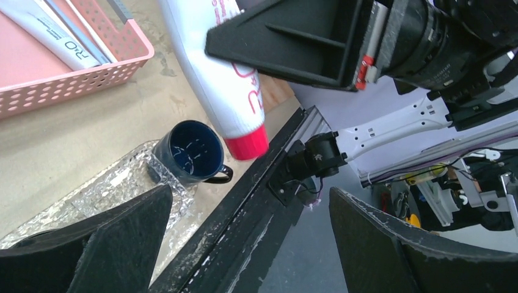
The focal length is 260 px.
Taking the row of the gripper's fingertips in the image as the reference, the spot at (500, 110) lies above it.
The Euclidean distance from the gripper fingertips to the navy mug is 31.2 centimeters.
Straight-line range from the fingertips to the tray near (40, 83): 27.8 centimeters.
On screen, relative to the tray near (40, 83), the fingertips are lower.
